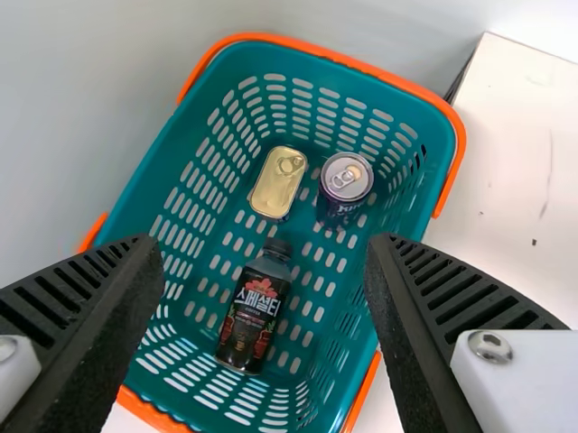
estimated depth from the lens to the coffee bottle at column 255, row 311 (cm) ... 41.6
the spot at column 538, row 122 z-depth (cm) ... 38.9
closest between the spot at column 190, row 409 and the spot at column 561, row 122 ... spot at column 190, row 409
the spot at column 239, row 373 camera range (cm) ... 43.5
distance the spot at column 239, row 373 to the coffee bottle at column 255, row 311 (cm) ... 8.7
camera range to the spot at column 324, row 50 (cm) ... 38.2
